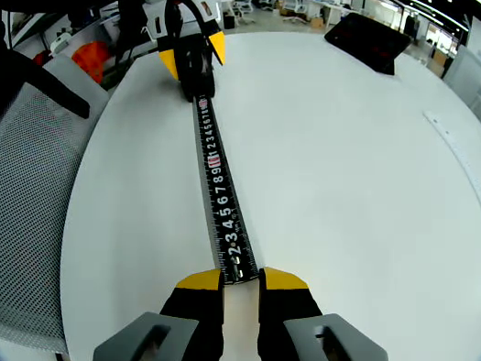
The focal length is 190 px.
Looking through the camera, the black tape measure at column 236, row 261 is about 11.7 cm away.
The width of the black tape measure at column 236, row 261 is 2.4 cm.
